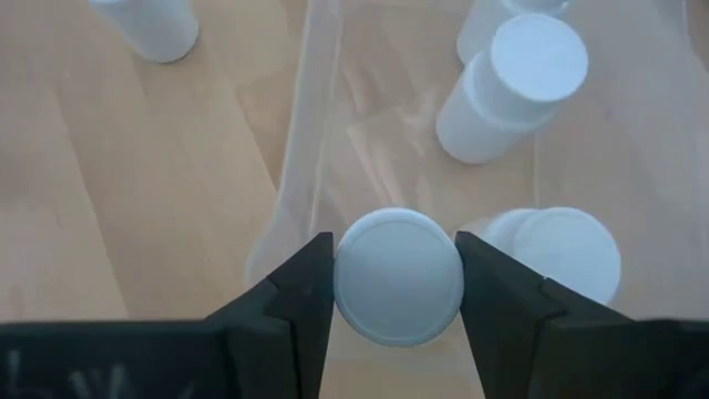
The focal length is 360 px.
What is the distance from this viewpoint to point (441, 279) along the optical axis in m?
0.096

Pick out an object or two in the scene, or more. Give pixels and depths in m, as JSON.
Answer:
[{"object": "small white cylindrical pill bottle", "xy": [396, 275], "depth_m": 0.097}]

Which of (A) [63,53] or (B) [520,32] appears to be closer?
(B) [520,32]

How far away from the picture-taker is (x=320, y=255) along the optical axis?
0.298 feet

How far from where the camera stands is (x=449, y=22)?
21.5 cm

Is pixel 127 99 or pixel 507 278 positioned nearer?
pixel 507 278

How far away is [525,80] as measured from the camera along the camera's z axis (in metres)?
0.124

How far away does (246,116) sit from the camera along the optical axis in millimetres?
202

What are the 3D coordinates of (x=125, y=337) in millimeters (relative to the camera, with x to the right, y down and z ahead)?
(-22, 13, 35)

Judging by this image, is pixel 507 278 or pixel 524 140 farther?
pixel 524 140

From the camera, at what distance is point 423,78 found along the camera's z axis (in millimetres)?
207

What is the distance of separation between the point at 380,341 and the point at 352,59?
0.543 feet

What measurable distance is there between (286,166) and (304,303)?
0.136m

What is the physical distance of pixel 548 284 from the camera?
0.241ft

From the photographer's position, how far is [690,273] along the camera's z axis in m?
0.186

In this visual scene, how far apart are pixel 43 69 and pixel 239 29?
115 mm

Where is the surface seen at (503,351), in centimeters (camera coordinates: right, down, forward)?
(3.0, 3.0, 7.1)

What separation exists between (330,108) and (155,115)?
0.325 ft
